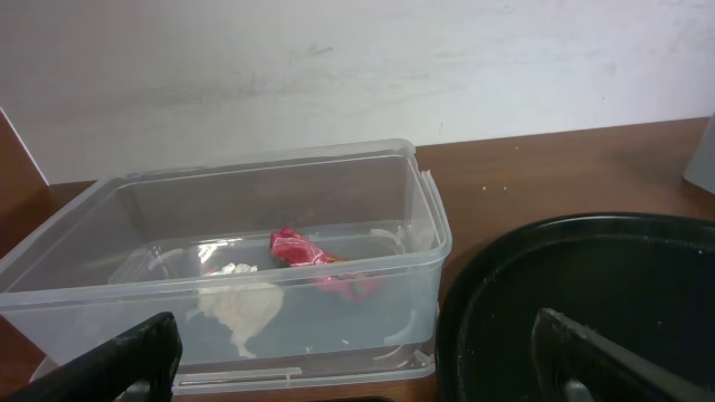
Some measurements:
Compared with the fingertips, the small black tray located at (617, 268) sits off to the side by 23 cm to the right.
The gap between the jaw tips and the red wrapper located at (294, 249) is about 28 cm.
The approach-axis offset between the TCP and the small black tray is 20 cm.
